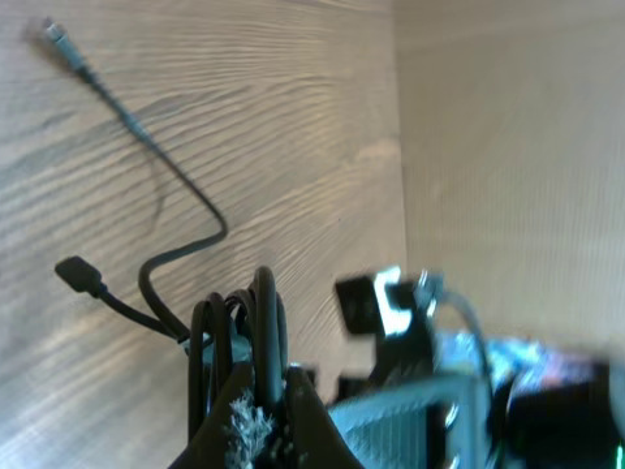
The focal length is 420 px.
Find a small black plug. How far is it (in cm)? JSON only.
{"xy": [77, 272], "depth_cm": 25.9}
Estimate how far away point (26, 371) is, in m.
0.23
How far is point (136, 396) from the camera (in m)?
0.30
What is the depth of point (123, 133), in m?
0.28
